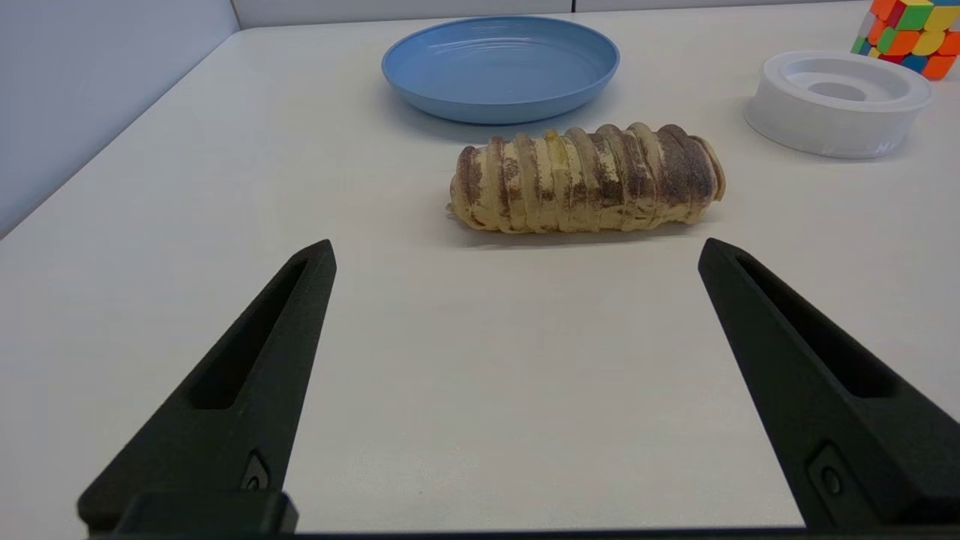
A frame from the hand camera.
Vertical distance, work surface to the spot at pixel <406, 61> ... 0.018 m
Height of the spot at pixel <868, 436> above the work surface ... 0.106 m
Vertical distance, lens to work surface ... 0.171 m
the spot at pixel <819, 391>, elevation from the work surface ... 0.103 m
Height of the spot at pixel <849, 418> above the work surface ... 0.105 m
